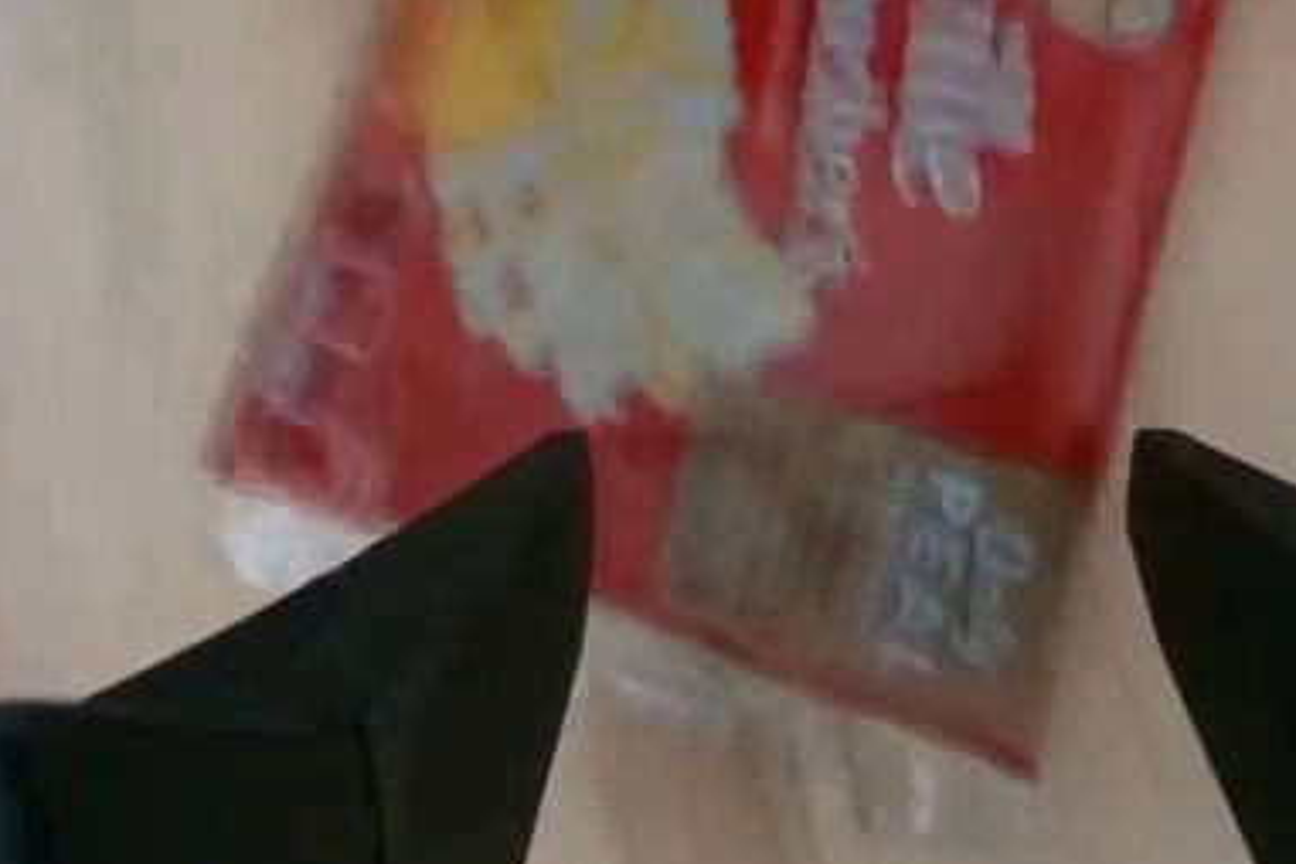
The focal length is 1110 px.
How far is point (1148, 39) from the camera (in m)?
0.118
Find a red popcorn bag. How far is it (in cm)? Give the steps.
Location: (736, 226)
Opposite edges: (381, 20), (1166, 221)
Size in the image = √((1166 - 381)² + (221 - 20)²) = 810 px
Real size ≈ 9.8 cm
Depth = focal length × real size / size in the image = 1110 × 9.8 / 810 = 13.4 cm
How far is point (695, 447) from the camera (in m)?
0.121
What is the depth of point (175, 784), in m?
0.042
